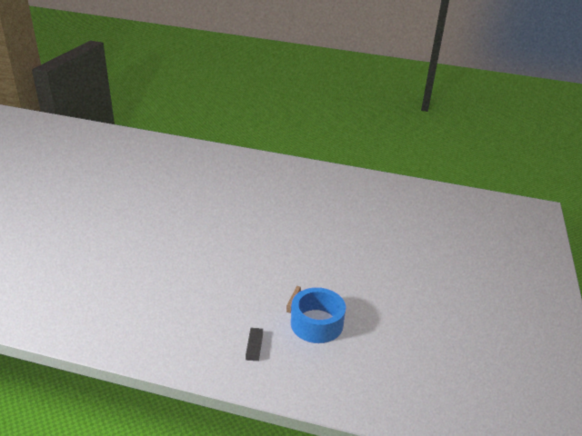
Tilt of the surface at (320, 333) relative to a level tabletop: 90°
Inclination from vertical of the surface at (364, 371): 90°
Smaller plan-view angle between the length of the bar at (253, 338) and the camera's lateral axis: 86°
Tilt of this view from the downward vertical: 56°
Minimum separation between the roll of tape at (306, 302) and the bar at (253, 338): 2.2 inches
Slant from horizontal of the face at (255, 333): 0°
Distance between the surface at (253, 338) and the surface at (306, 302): 5.1 inches
